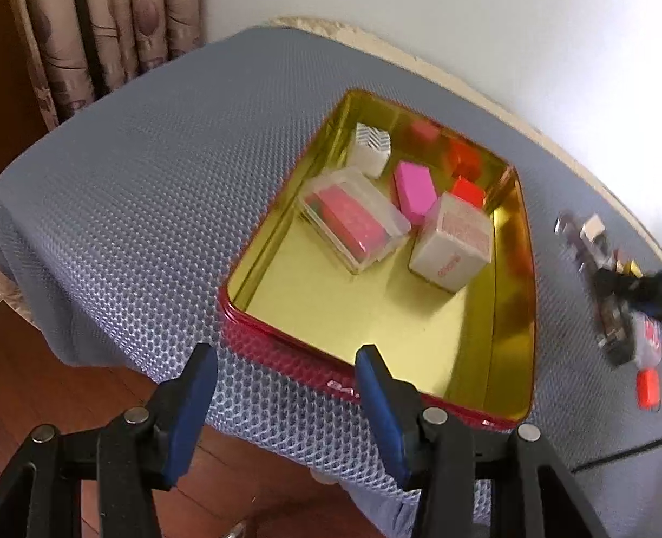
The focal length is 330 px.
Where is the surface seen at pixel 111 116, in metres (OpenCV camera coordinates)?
(-0.223, -0.160, 0.264)

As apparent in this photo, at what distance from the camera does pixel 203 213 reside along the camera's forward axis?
0.23 m

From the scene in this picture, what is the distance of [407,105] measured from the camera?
381 millimetres

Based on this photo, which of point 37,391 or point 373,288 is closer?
point 373,288

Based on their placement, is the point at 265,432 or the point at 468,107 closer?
the point at 265,432

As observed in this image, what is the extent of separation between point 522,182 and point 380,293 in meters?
0.27

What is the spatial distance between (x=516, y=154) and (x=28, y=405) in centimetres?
112.0

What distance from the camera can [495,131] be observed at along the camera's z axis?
411mm

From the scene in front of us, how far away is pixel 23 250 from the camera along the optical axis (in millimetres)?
217

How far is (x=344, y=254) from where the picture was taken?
0.741ft

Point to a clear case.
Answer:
[353,223]

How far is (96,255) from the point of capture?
19.0 cm

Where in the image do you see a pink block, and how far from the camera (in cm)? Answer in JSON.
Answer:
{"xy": [413, 190], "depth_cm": 26.1}

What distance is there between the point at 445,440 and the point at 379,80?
450mm

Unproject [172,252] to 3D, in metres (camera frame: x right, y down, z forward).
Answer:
(-0.105, -0.011, 0.206)

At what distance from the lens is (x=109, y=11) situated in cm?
38.6

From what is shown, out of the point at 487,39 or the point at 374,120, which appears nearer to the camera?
the point at 374,120

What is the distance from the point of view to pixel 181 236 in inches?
8.39

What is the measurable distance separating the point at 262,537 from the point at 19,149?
1.04 meters
